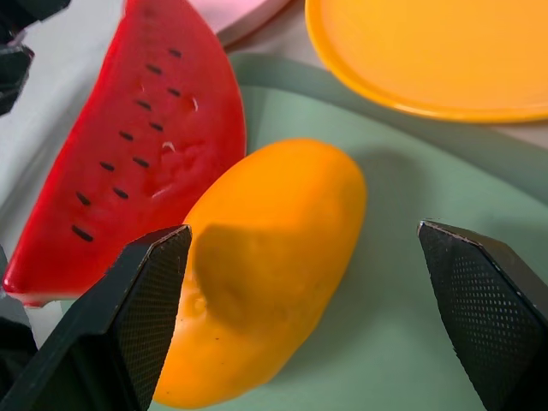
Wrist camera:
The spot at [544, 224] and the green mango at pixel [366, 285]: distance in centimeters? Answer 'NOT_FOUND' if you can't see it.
NOT_FOUND

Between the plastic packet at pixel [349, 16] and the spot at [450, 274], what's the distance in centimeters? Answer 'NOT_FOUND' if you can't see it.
NOT_FOUND

Quick one: the spot at [127, 253] or the spot at [479, 129], which is farther out from the camera?
The spot at [479, 129].

Compute the depth of the spot at [504, 175] in camera coordinates. (Unit: centimeters)
Estimated at 12.6 cm.

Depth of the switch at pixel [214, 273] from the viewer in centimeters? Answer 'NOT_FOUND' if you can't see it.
NOT_FOUND

